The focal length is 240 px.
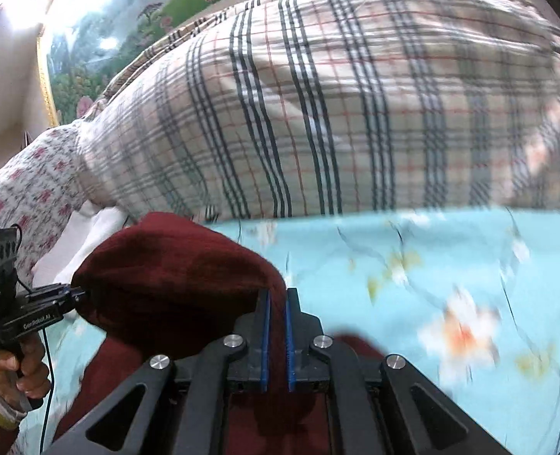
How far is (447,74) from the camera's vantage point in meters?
0.21

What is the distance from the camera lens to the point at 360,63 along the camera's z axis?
0.788ft

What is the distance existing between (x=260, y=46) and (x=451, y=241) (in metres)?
0.37

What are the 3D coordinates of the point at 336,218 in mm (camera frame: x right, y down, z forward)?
(83, -13, 339)

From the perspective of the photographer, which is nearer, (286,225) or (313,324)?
(313,324)

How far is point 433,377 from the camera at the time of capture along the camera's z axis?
0.532ft

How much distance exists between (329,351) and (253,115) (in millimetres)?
307

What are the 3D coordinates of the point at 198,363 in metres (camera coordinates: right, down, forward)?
(-0.027, 0.044, 0.065)

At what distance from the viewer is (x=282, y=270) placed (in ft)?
1.09

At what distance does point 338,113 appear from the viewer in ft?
0.90

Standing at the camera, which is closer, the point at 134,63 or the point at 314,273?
the point at 314,273

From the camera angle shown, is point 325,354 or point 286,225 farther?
point 286,225

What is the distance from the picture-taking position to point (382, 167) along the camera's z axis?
0.30 m

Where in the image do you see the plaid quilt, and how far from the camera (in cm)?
(336,115), 27.7 cm

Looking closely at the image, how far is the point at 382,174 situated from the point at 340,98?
0.12m

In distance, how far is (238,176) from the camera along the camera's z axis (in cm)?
36.8

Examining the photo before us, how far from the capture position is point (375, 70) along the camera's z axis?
0.783ft

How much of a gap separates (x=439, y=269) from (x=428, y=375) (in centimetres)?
13.3
